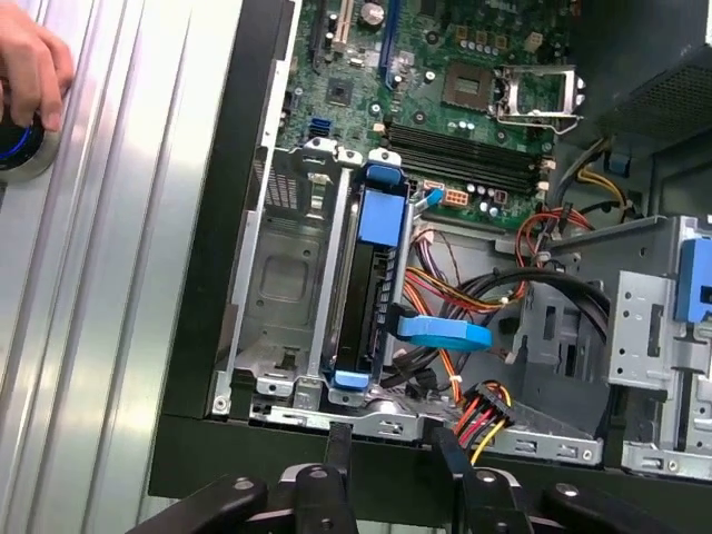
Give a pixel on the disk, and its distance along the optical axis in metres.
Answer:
(367, 289), 0.227 metres

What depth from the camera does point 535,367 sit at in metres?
0.358

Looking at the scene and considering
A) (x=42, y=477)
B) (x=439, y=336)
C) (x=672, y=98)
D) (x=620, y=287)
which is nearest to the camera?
(x=439, y=336)

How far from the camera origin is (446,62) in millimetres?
389

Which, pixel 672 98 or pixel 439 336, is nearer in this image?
pixel 439 336

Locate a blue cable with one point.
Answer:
(444, 329)

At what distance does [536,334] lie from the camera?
33.8 cm

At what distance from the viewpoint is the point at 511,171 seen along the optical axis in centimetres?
38.5

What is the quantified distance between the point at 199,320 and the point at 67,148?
0.268 metres

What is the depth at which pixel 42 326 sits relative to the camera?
0.348m

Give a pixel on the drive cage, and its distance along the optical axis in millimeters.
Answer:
[284, 289], 374 millimeters

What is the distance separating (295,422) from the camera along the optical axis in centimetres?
20.3

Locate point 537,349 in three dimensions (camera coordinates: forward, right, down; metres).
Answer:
(0.336, 0.140, 0.059)

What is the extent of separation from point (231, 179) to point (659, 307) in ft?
0.767

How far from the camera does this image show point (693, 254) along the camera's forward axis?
23.3cm

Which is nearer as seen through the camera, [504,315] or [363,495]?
[363,495]

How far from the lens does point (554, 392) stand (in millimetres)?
333

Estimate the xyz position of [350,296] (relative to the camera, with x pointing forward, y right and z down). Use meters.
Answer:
(0.226, -0.002, 0.012)

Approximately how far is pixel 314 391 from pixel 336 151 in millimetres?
122

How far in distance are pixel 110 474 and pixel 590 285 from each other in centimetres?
38.6
